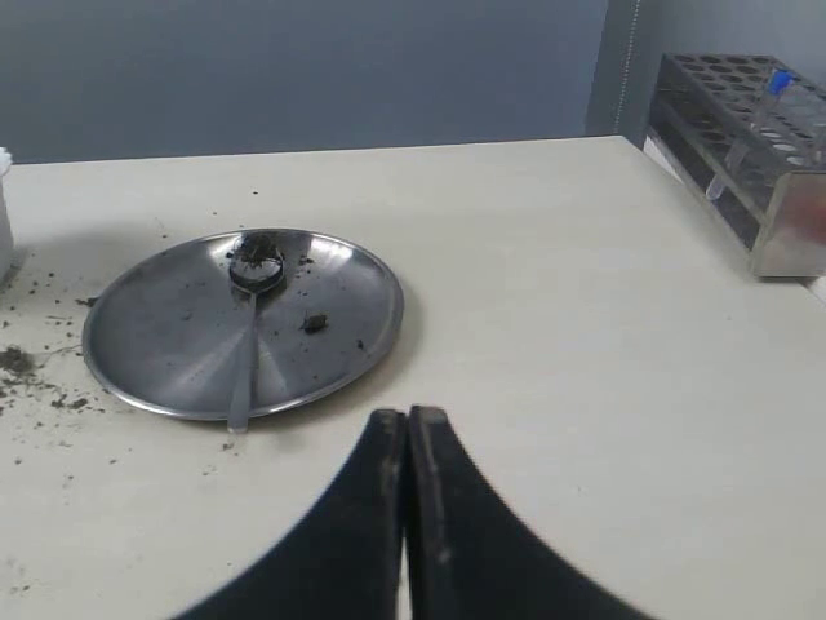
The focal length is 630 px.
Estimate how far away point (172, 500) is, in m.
0.322
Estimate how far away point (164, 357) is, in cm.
40.2
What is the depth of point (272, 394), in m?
0.373
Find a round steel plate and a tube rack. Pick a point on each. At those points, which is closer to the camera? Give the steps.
Round steel plate: at (338, 311), depth ≈ 44.1 cm
Tube rack: at (736, 144), depth ≈ 51.0 cm
Comparison: 44.1 < 51.0
Answer: round steel plate
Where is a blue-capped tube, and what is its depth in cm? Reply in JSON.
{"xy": [775, 87], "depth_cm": 49.4}
